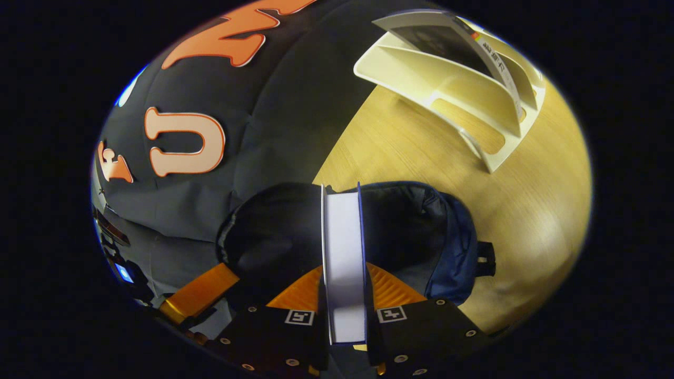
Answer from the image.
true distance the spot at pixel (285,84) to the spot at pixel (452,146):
426 millimetres.
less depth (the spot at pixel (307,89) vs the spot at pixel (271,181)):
The spot at pixel (307,89).
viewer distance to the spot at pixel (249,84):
295 millimetres.
